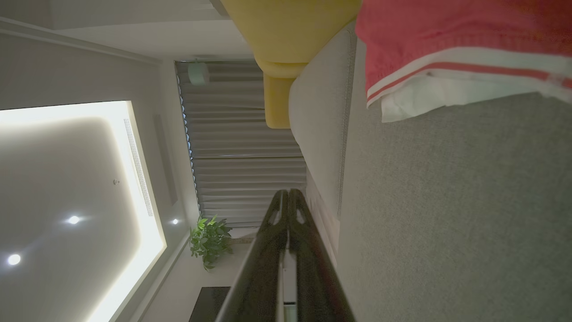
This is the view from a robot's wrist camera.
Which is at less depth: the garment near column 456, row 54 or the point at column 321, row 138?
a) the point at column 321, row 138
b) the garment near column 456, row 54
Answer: b
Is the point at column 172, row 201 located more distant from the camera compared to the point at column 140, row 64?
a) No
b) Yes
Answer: b
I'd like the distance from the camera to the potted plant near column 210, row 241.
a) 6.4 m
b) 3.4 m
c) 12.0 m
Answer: b
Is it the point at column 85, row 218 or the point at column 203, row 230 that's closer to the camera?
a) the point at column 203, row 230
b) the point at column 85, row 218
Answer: b
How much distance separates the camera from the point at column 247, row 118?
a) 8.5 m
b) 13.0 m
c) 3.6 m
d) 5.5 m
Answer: c
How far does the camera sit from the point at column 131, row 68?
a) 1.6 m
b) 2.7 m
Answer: b
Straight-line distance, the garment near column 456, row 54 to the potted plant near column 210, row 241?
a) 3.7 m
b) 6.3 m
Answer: a
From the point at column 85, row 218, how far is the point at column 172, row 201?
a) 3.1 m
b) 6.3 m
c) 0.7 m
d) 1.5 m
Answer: d
